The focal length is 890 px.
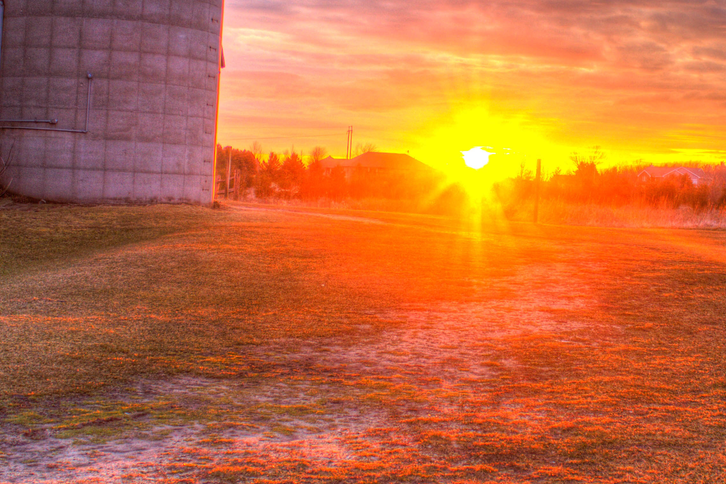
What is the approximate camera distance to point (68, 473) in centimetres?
472

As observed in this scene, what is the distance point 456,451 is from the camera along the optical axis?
5021 millimetres

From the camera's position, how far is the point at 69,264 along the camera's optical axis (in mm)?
14396

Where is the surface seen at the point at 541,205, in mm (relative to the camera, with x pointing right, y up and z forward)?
(8863, 1807, 43086)

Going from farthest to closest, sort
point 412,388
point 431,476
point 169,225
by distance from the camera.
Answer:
point 169,225 > point 412,388 > point 431,476

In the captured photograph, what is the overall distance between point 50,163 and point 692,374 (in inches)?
792

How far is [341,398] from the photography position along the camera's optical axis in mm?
6283

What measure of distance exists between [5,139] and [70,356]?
18.1 m

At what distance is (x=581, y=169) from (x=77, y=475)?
167 ft

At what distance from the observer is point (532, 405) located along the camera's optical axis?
6.05 m

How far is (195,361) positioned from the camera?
7.52 metres

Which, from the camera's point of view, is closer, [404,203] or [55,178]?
[55,178]

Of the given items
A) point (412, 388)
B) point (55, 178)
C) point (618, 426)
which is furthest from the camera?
point (55, 178)

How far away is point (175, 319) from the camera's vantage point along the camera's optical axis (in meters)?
9.49

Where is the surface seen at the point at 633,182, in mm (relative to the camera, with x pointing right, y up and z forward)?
(14323, 3102, 45516)

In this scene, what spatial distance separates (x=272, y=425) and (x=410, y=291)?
598 cm

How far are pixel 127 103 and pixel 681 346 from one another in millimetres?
18707

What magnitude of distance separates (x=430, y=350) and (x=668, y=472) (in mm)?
3593

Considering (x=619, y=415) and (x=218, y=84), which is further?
(x=218, y=84)

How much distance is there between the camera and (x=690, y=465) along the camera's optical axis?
4.67 metres

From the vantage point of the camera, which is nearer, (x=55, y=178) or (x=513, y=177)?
(x=55, y=178)

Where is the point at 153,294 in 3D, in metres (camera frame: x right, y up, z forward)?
(-2.42, -0.58, 10.98)

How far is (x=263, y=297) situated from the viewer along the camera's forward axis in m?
10.8
